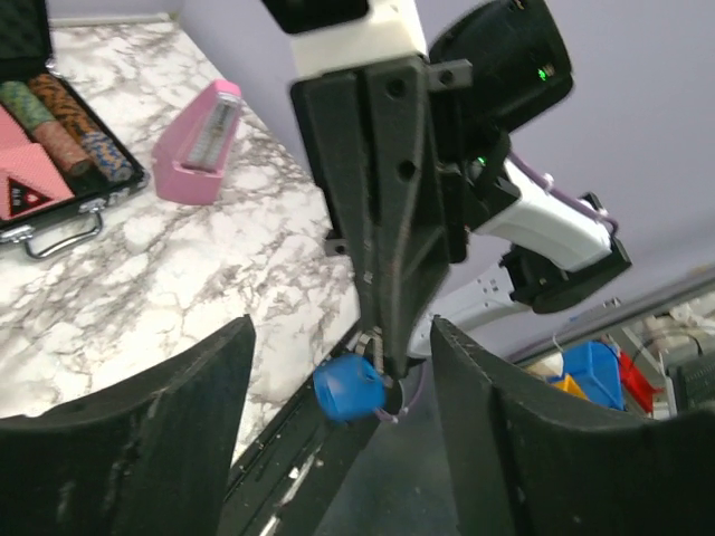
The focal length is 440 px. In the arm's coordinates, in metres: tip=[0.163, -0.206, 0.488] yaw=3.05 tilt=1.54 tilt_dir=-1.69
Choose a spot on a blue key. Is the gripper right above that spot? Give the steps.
Blue key: at (351, 389)
Where the gripper would land: (85, 514)
Gap right in the image: about 0.014 m
Gap up in the image: about -0.014 m (as if seen from straight overhead; perspective puts the point's pixel above the landing spot)
Image right, in the arm's axes = (cos(yaw), sin(yaw)) = (cos(3.05), sin(3.05)) = (-0.996, 0.091)
Image up, in the arm's axes = (-sin(yaw), cos(yaw)) = (-0.091, -0.996)
Move = gap right * image right + gap up * image up = 0.014 * (-0.996, 0.091) + (-0.014) * (-0.091, -0.996) = (-0.013, 0.015) m
Target = tip + move = (0.163, -0.206) + (-0.013, 0.015) = (0.150, -0.191) m
Length of the move = sqrt((-0.013)^2 + 0.015^2) = 0.01985 m
Lined up (within 0.02 m)? 0.01985 < 0.02, so yes
